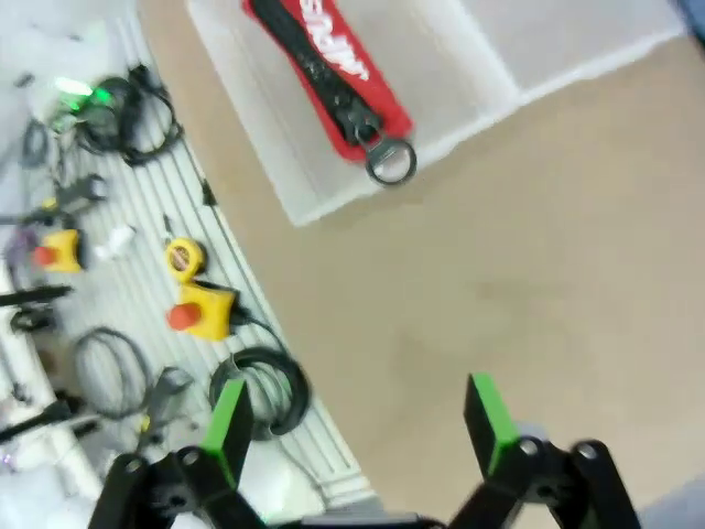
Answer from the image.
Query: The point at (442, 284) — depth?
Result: I'd say 386 millimeters.
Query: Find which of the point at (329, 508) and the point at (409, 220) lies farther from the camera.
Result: Probably the point at (329, 508).
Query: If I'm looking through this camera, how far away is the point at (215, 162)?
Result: 431 millimeters, roughly.
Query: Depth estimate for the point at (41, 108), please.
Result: That's 541 millimeters.
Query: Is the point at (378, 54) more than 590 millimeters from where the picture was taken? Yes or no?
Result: no
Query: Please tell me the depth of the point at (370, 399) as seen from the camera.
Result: Roughly 420 millimeters.
